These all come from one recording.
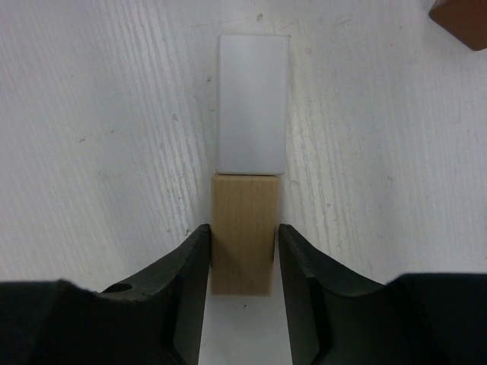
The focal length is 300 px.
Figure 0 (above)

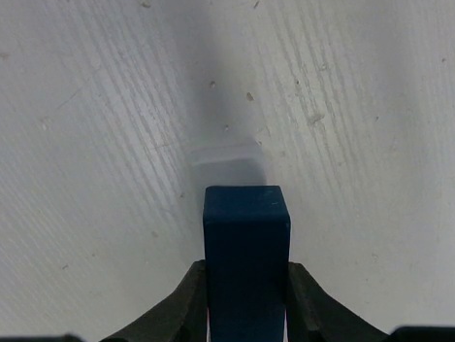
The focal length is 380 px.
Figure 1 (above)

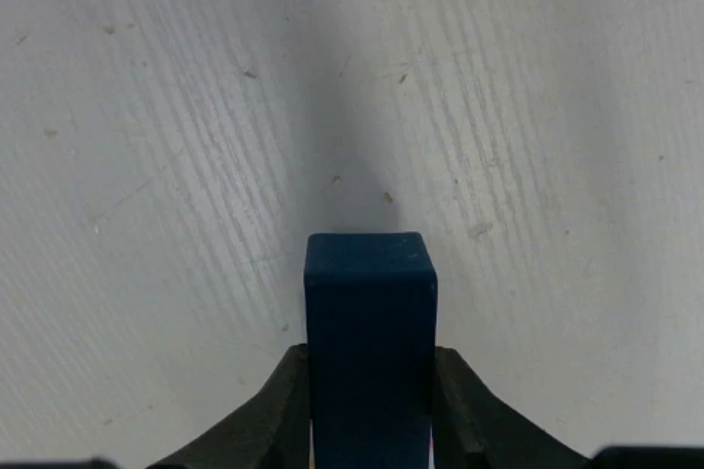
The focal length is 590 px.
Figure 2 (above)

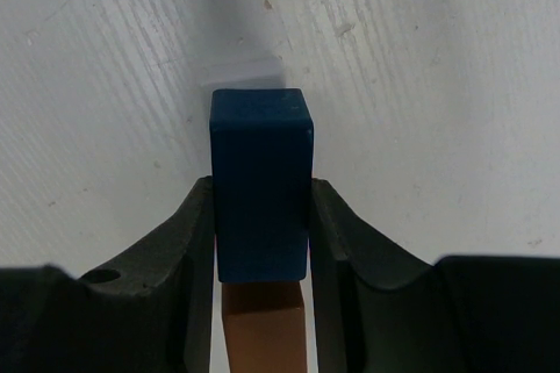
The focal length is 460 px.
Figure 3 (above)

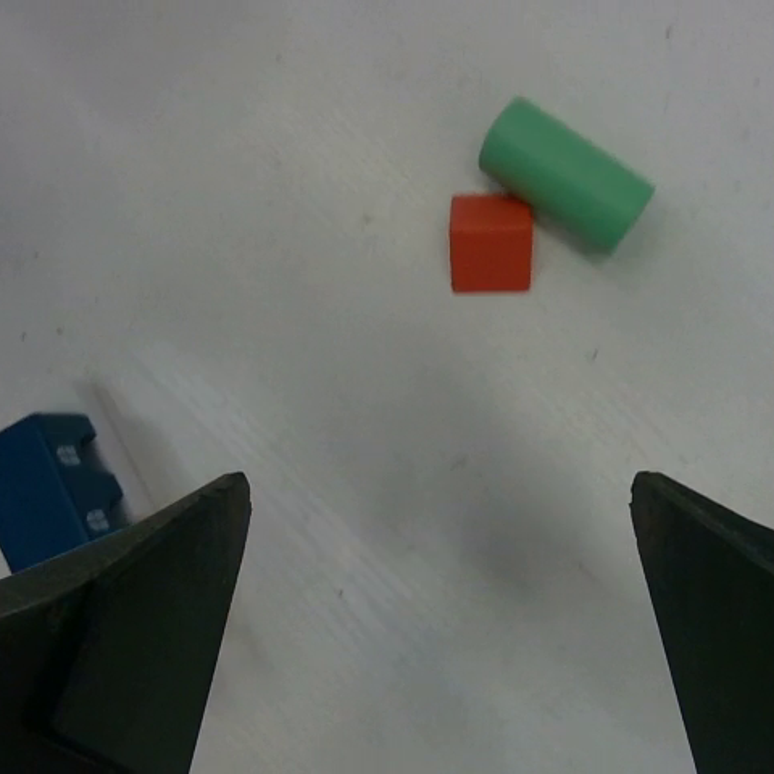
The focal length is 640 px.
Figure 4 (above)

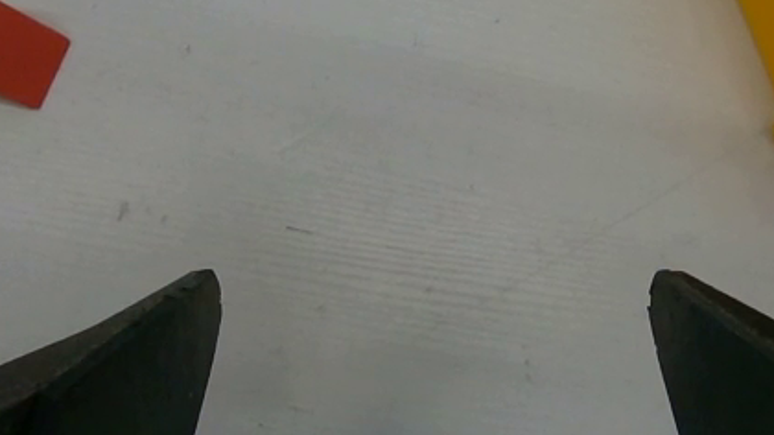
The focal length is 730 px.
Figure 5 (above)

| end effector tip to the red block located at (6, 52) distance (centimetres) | 19.0 |
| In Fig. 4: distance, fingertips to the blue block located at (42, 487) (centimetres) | 14.3 |
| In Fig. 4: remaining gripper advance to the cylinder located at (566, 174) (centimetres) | 11.4 |
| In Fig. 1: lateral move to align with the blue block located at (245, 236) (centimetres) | 0.2 left |
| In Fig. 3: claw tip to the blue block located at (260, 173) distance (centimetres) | 1.7 |
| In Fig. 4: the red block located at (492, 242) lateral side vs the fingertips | right |
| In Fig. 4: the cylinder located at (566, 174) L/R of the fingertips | right |
